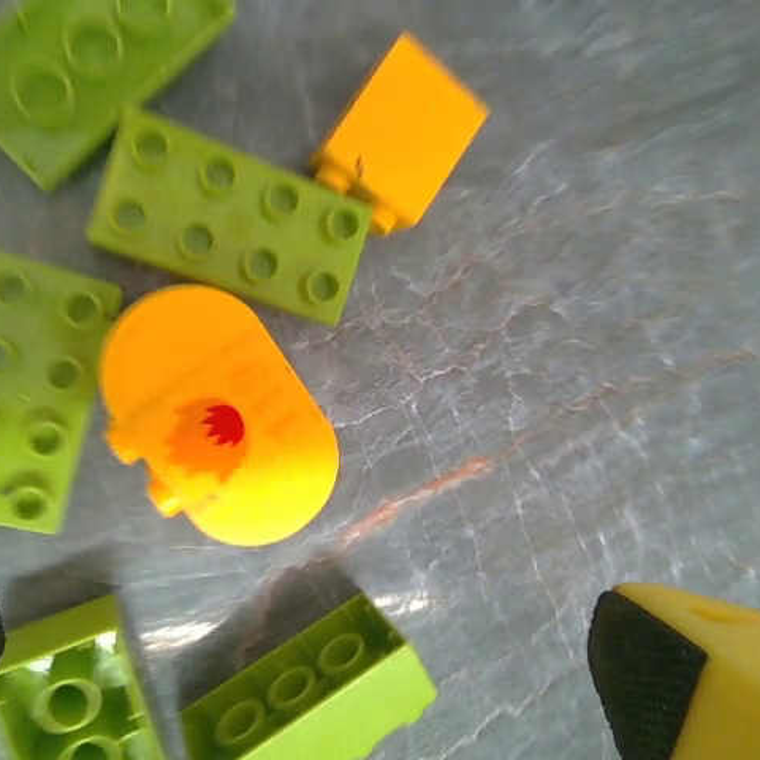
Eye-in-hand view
- Drawing a vertical divider line midway between the green lego at [16, 412] and the green brick at [192, 206], which side of it is the green lego at [16, 412] on, right or left? Return JSON.
- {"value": "left"}
- On a mirror-reversed display of this view, which side of the orange lego at [238, 447] would the green lego at [16, 412] show up on, right or left? Return JSON.
- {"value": "right"}
- Which of the green lego at [16, 412] or the green brick at [192, 206] leaves more empty space between itself and the bottom of the image? Return JSON.
- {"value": "the green brick"}
